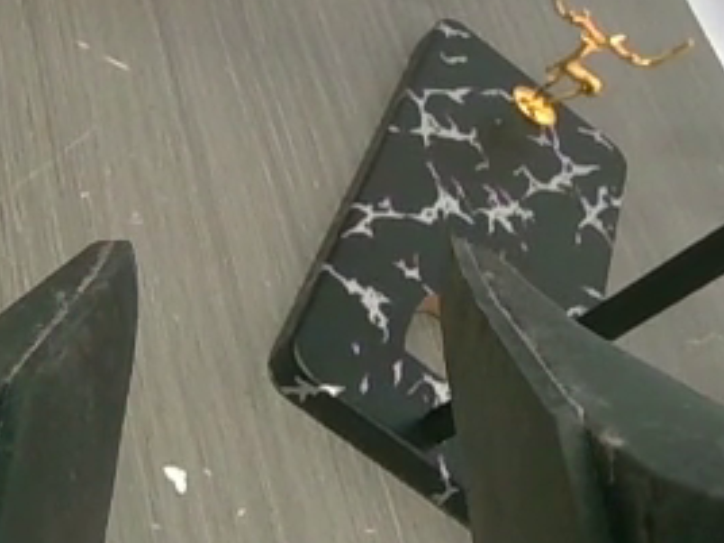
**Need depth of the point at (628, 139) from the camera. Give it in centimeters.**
66.5 centimeters

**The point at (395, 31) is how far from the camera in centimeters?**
58.3 centimeters

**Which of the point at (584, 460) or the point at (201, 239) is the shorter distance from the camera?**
The point at (584, 460)

